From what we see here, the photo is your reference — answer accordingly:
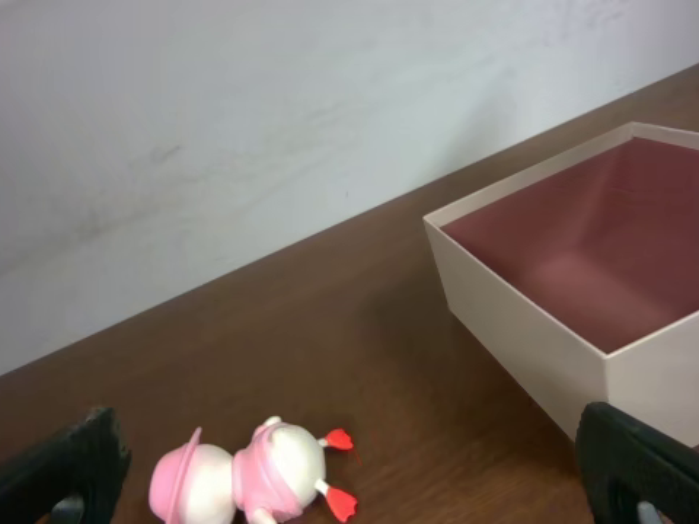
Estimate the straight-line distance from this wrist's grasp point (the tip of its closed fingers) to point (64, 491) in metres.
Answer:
0.05

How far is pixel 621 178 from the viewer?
1.270 feet

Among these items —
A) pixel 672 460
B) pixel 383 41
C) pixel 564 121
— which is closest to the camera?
pixel 672 460

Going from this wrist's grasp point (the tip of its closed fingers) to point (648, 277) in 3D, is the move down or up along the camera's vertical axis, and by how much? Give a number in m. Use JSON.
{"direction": "up", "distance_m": 0.023}

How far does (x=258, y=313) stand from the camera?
0.51 metres

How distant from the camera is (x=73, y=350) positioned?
0.60 meters

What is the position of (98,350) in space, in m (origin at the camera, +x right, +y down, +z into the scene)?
(-0.303, 0.107, 0.572)

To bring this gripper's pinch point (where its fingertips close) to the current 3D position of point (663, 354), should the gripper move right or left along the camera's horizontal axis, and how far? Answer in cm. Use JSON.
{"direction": "right", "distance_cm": 15.0}

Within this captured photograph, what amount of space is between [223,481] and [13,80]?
18.47 inches

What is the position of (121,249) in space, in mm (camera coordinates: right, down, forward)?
(-281, -15, 586)

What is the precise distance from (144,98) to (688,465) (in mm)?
578

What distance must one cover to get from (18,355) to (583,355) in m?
0.66

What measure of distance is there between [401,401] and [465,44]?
47.2 cm

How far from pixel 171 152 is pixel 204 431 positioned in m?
0.33

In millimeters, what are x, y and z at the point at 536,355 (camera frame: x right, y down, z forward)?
(107, 54, 269)

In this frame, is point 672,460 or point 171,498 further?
point 171,498

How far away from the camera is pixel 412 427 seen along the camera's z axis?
0.31 metres

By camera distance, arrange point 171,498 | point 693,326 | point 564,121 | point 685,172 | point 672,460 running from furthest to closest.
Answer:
point 564,121 → point 685,172 → point 171,498 → point 693,326 → point 672,460

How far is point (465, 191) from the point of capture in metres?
0.60

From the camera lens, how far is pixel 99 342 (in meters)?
0.59

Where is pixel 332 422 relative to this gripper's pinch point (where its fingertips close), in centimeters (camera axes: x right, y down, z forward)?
(-1.3, 8.2, 24.7)

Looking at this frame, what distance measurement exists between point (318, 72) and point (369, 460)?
1.458 ft

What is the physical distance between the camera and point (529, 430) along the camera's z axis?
0.923 feet

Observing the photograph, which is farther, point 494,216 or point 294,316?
point 294,316

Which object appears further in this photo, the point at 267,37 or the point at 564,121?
the point at 564,121

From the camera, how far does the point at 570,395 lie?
24.9 centimetres

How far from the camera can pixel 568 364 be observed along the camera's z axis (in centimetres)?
23.5
